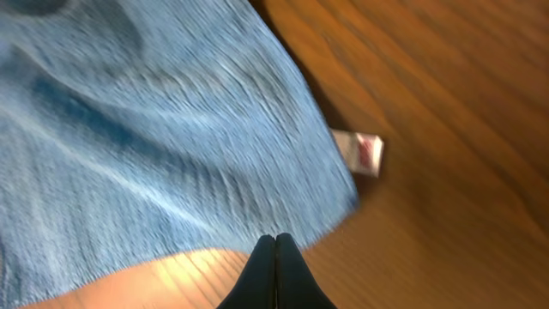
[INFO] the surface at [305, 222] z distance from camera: 174 mm
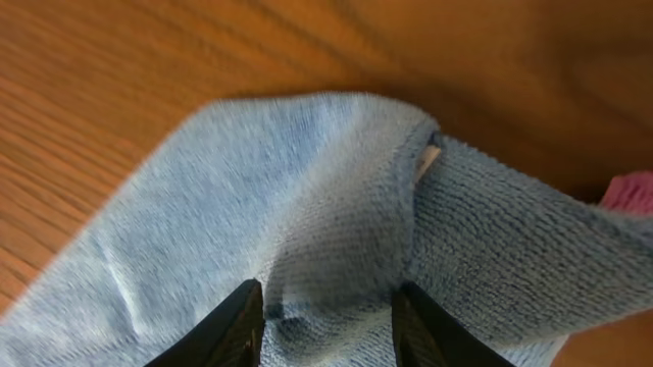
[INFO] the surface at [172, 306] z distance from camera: 155 mm
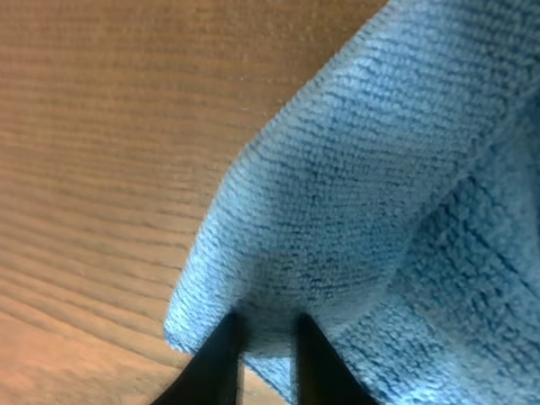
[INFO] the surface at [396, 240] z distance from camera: 90 mm
